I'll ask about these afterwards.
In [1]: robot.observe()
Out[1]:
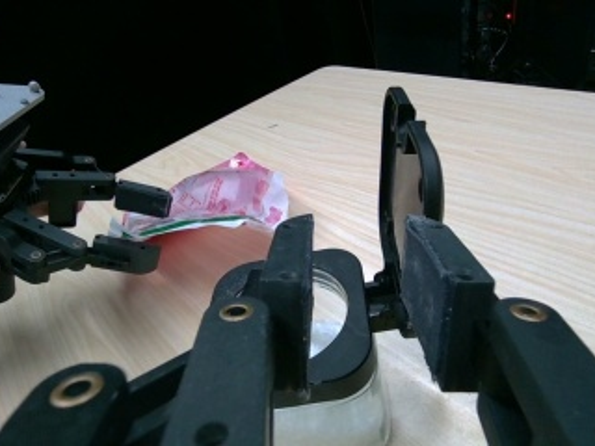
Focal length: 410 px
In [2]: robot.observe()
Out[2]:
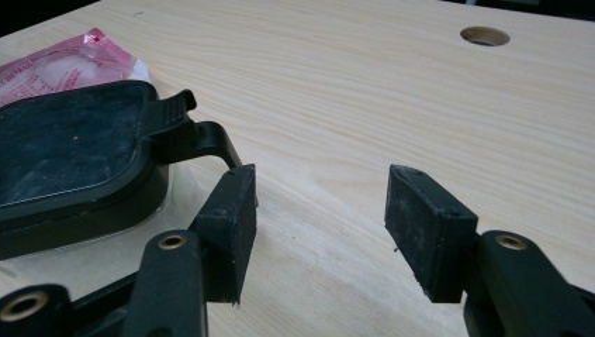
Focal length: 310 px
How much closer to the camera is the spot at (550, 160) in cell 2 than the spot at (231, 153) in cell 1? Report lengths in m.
0.302 m
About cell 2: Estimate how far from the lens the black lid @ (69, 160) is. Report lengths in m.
0.108 m
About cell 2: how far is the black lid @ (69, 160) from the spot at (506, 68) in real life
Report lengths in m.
0.349 m
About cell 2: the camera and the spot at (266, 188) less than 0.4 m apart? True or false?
true
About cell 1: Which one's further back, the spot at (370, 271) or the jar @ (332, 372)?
the spot at (370, 271)
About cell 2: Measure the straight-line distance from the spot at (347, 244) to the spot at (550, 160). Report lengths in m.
0.159 m
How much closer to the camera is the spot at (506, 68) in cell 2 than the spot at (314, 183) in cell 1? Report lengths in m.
0.121 m
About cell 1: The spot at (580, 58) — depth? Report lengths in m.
1.371 m
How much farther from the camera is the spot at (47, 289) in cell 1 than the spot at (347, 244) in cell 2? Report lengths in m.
0.202 m
